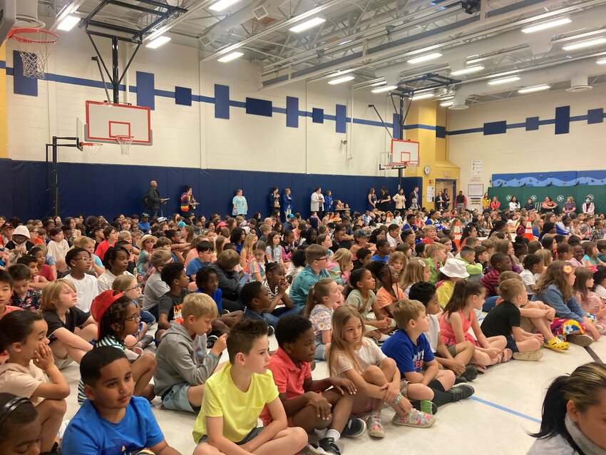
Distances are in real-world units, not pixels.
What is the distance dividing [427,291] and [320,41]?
1319cm

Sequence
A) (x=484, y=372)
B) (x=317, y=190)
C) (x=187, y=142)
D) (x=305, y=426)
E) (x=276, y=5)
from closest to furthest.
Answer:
(x=305, y=426)
(x=484, y=372)
(x=276, y=5)
(x=187, y=142)
(x=317, y=190)

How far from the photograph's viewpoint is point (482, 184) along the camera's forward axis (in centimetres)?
2364

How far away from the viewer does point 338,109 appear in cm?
1973

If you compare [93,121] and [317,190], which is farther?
[317,190]

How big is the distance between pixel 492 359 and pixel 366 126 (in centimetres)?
1778

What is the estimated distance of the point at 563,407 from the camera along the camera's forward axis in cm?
165

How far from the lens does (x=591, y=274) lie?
5406 millimetres

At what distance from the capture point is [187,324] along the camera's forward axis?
10.3 ft

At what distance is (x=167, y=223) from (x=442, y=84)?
48.1 ft

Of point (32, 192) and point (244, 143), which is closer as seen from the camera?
point (32, 192)

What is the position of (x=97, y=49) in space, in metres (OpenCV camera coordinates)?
(-6.10, -5.27, 13.12)

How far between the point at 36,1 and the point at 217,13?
252 inches

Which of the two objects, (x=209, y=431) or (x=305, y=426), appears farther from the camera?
(x=305, y=426)

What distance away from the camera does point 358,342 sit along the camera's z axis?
3.08 metres

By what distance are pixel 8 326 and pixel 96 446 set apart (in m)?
1.01

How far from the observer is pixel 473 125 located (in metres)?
24.0

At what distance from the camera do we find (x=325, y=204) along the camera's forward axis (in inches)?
752

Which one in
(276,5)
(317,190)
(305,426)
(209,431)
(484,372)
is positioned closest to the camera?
(209,431)

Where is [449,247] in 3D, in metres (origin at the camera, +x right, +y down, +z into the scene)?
(2.43, 0.32, 7.33)

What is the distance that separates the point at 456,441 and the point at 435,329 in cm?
103

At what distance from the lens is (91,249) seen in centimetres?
591

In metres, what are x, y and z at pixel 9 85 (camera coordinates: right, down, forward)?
(-7.98, -3.87, 12.05)
